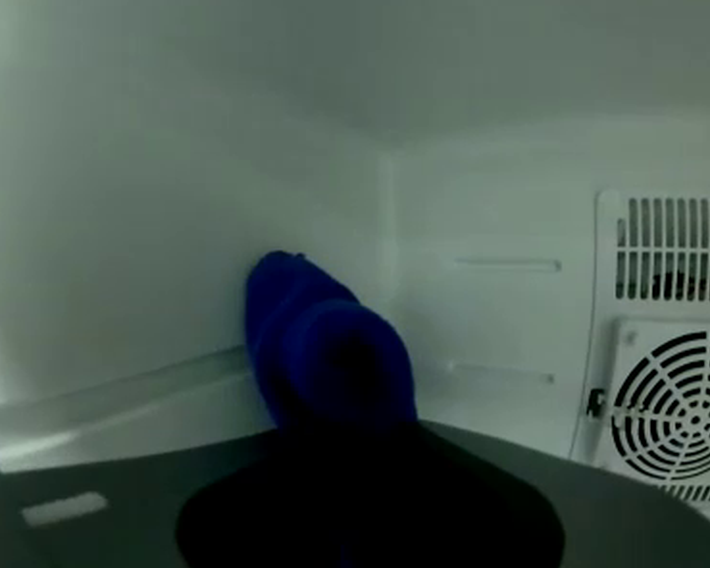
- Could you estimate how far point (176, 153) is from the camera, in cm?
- About 8.2 cm
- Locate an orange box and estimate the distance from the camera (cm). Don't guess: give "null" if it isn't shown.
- null
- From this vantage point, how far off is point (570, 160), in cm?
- About 10.9 cm
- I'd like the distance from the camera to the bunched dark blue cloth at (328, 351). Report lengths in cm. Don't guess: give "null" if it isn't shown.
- About 9.7 cm
